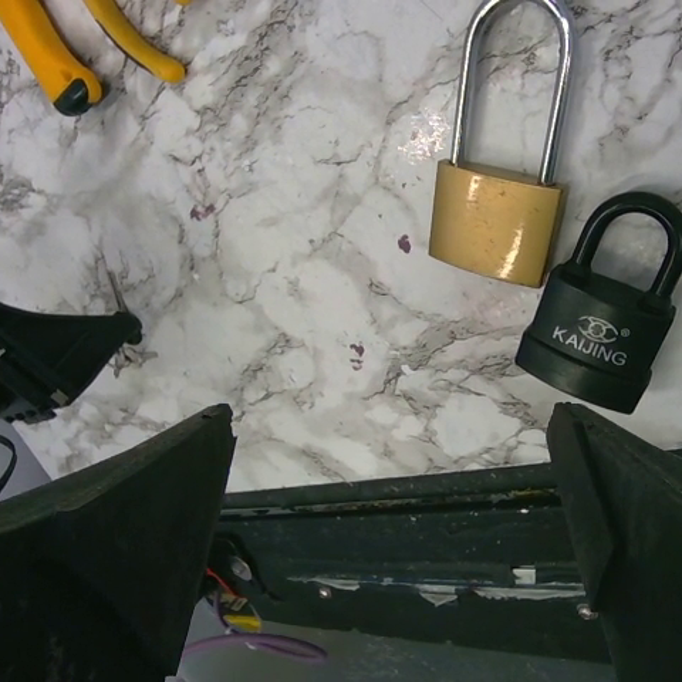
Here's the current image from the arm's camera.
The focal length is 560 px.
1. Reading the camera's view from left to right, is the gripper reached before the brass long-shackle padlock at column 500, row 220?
yes
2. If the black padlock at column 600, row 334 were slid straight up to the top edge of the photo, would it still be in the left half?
no
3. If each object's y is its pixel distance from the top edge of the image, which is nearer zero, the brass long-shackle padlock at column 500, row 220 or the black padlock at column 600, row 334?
the brass long-shackle padlock
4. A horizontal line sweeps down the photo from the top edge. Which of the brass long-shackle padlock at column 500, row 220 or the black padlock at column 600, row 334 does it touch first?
the brass long-shackle padlock
